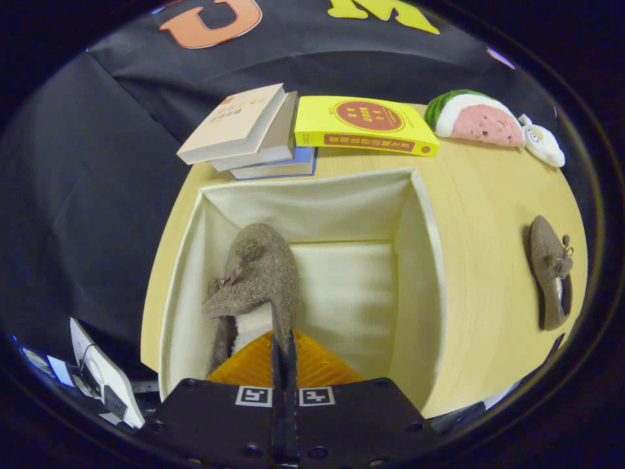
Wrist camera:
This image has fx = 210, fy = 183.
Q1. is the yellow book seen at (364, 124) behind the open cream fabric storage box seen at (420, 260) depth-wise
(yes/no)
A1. yes

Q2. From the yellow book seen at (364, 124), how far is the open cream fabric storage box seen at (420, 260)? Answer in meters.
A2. ~0.316m

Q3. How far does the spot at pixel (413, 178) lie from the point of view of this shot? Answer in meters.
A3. ~0.134m

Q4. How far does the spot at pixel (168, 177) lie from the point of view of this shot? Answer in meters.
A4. ~0.666m

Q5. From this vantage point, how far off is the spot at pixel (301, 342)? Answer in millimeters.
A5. ~118mm

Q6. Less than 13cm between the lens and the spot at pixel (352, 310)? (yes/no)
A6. no

